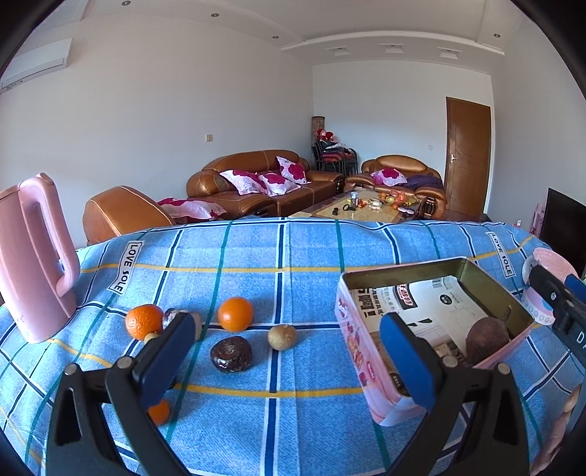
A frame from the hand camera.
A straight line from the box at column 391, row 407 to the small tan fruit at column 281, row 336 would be 114mm long.
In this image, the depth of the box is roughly 105mm.
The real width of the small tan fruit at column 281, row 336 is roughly 26mm.
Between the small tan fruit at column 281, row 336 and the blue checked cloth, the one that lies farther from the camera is the small tan fruit.
